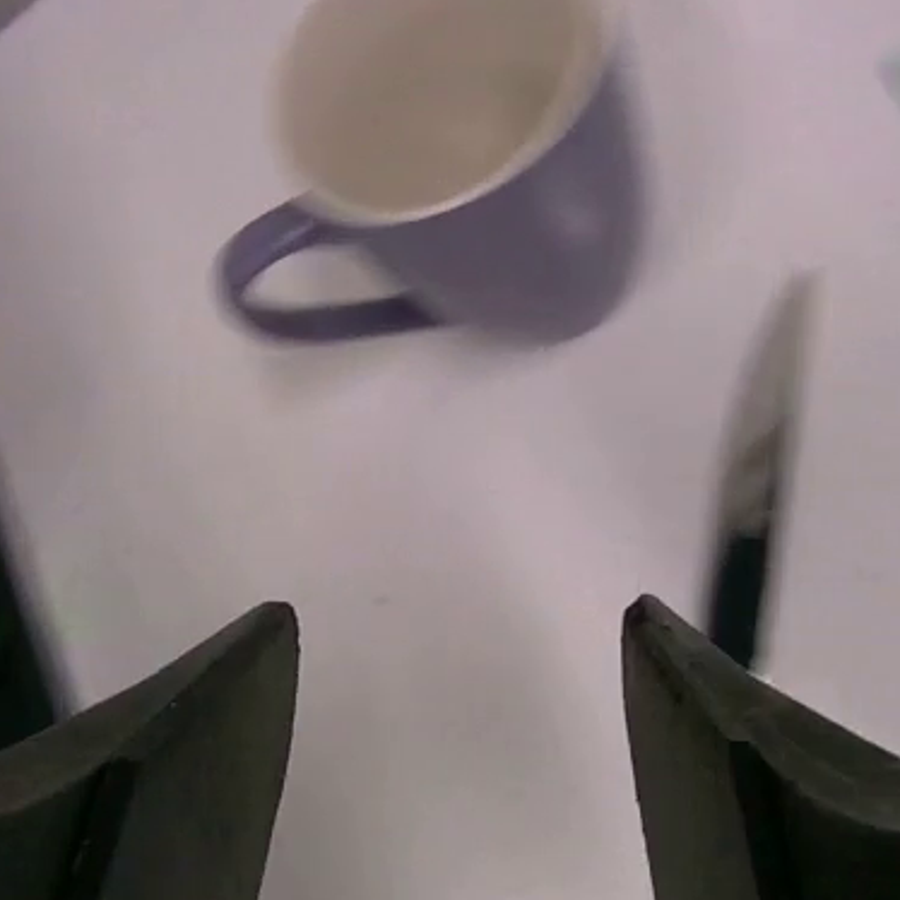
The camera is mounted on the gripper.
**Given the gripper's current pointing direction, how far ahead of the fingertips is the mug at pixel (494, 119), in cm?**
16.5

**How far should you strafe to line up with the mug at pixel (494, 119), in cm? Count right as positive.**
+0.7

